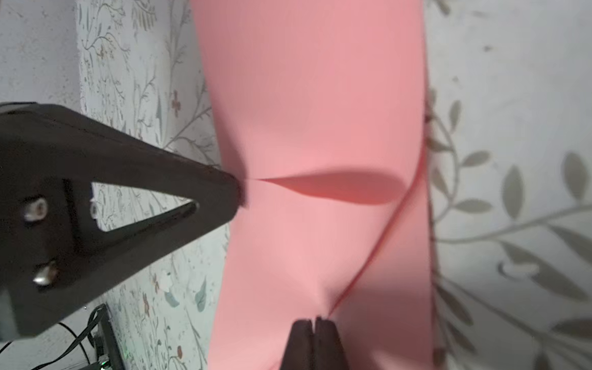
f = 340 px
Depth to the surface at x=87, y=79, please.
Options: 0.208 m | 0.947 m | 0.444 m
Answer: 0.444 m
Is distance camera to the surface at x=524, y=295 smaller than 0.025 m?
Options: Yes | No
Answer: No
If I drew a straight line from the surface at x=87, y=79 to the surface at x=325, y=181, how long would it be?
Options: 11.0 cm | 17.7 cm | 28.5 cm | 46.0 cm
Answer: 46.0 cm
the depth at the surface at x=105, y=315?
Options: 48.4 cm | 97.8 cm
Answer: 48.4 cm
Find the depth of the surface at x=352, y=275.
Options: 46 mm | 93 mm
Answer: 93 mm
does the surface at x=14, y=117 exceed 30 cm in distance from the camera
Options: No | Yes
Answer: No
